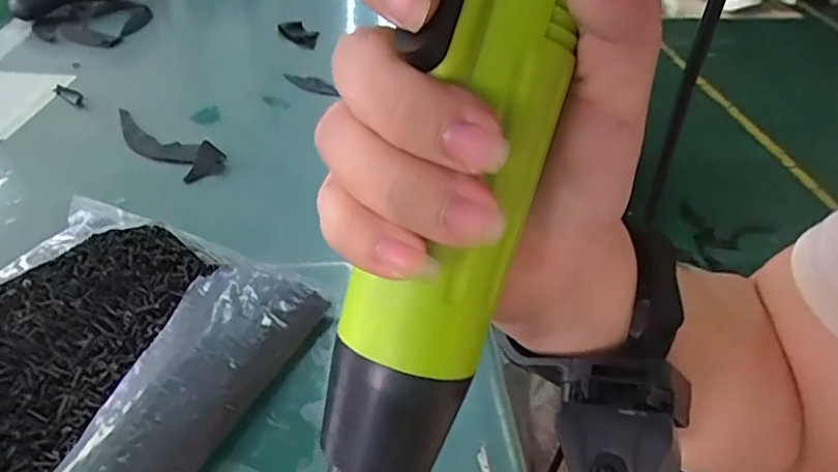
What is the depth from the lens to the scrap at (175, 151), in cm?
58.5
